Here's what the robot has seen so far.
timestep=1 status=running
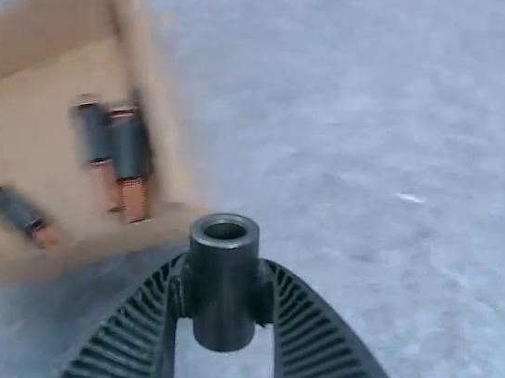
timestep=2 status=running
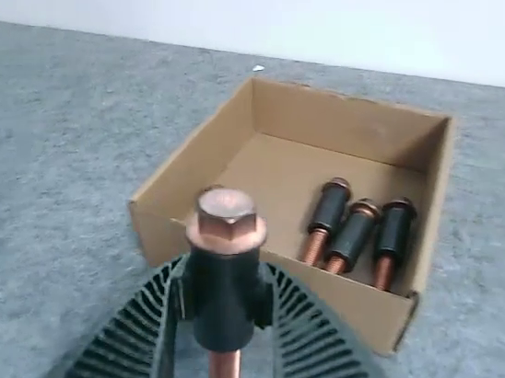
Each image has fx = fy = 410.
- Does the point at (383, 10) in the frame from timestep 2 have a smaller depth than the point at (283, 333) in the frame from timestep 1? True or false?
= False
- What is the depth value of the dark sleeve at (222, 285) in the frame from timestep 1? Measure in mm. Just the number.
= 111
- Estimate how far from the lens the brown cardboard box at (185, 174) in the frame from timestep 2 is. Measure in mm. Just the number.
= 261
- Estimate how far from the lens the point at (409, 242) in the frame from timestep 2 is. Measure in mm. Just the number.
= 244
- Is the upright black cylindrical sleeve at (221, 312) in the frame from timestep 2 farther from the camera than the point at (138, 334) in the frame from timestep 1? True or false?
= True
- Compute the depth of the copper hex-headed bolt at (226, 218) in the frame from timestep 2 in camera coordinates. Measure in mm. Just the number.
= 100
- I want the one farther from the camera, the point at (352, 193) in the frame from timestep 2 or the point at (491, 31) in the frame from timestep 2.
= point at (491, 31) in the frame from timestep 2
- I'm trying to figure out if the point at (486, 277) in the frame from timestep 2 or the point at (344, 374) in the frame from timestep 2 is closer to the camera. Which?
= point at (344, 374) in the frame from timestep 2
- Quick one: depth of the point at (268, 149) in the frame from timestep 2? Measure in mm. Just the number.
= 329
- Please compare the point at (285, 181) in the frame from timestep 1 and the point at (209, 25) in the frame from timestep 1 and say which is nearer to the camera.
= point at (285, 181) in the frame from timestep 1
